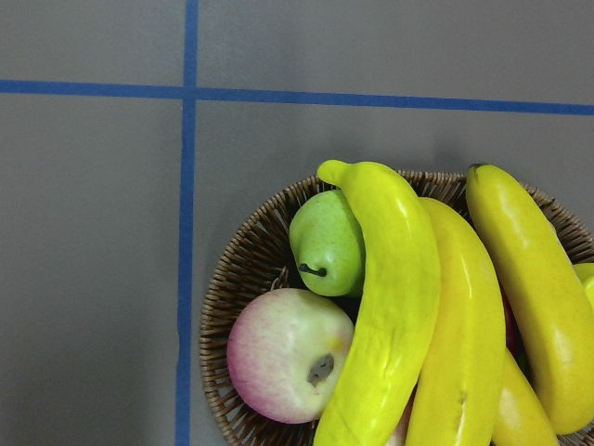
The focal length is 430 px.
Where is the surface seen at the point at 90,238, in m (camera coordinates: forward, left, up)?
(0.312, 0.151, -0.012)

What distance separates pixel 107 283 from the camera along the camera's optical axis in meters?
0.310

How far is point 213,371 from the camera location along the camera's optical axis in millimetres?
276

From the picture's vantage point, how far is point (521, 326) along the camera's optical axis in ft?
0.832

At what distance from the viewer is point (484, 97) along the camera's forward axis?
37.7cm

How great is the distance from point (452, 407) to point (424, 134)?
0.228m

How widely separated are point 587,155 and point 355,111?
21.9cm

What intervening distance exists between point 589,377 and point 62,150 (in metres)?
0.372

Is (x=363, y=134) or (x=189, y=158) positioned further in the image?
(x=363, y=134)

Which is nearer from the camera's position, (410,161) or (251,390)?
(251,390)

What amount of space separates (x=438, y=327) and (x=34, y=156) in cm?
29.9

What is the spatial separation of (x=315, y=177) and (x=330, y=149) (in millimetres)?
60

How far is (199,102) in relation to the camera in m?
0.336

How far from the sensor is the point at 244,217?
1.087ft

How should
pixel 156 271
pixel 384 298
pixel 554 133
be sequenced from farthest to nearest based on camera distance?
pixel 554 133 > pixel 156 271 > pixel 384 298

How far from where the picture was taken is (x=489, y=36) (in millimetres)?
385

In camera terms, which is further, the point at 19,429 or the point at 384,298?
the point at 19,429

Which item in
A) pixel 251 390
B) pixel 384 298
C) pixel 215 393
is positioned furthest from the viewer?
pixel 215 393

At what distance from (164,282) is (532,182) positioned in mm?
319

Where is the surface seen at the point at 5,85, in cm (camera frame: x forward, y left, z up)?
(31.5, 21.6, 10.0)

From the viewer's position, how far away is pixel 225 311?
292 millimetres

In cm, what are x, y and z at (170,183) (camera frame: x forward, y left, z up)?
(32.5, 9.7, 2.9)

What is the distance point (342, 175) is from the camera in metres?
0.269
